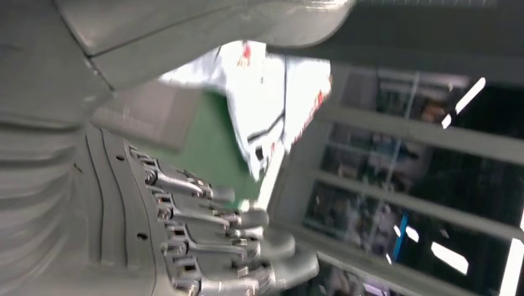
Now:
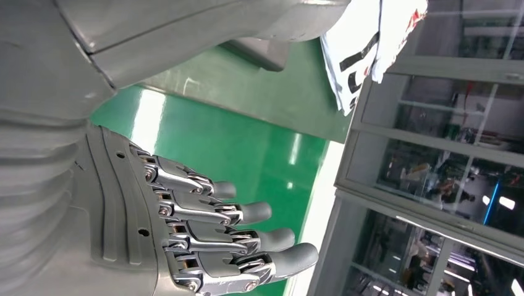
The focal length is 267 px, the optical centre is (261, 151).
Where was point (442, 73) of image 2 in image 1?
[360, 122]
